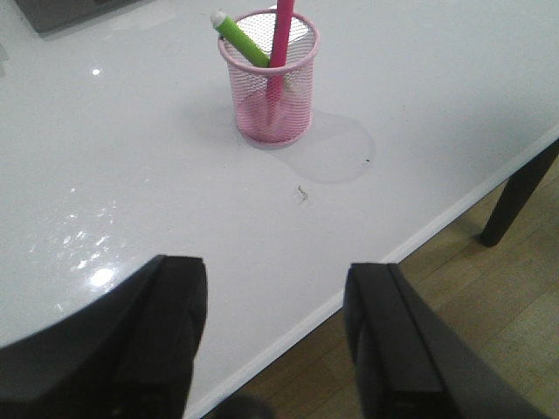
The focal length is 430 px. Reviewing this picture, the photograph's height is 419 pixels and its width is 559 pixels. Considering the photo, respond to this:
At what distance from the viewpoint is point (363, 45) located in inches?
20.49

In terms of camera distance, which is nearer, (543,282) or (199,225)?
(199,225)

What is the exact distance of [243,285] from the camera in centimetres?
35.0

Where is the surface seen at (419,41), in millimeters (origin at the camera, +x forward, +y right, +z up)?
(522, 169, 180)

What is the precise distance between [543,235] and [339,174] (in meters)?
1.079

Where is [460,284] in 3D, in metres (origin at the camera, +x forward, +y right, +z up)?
(1.153, 0.483, -0.252)

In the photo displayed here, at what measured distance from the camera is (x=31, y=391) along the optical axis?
6.1cm

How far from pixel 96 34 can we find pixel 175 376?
21.91 inches

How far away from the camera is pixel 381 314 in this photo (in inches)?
3.57

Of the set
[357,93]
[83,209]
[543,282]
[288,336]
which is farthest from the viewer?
[543,282]

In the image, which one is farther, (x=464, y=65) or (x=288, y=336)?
(x=464, y=65)

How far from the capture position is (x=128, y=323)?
8.5cm

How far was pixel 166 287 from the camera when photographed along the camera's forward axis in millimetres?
100

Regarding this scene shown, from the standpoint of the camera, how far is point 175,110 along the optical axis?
1.526 feet

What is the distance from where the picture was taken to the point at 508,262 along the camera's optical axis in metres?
1.185

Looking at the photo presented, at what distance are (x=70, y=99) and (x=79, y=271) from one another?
0.215 metres

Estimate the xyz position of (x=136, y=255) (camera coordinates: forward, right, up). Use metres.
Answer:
(0.367, -0.123, -0.056)

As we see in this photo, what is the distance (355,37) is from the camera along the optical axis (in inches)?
20.80

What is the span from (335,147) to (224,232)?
0.466 feet

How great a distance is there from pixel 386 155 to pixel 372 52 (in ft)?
0.517

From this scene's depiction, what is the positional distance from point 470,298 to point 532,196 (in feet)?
1.349

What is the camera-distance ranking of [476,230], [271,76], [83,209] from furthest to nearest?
[476,230] → [83,209] → [271,76]

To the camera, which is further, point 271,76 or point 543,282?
point 543,282
